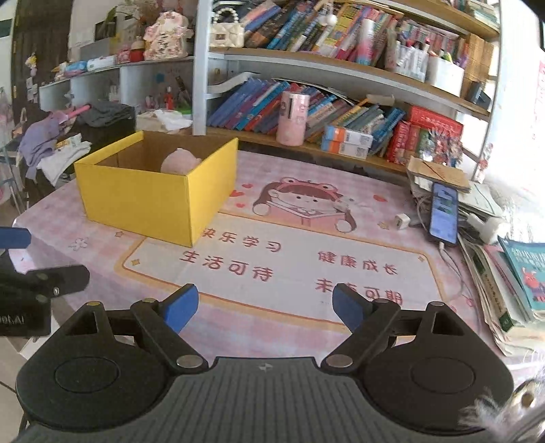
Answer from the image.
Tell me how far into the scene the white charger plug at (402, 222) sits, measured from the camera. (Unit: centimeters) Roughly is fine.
48cm
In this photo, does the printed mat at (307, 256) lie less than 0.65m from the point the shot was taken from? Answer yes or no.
yes
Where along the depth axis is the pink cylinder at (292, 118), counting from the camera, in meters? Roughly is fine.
0.70m
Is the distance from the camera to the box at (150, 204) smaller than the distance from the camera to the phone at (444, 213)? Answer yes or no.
yes
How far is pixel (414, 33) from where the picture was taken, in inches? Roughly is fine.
18in
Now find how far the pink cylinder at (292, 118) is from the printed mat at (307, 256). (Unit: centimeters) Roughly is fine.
47cm
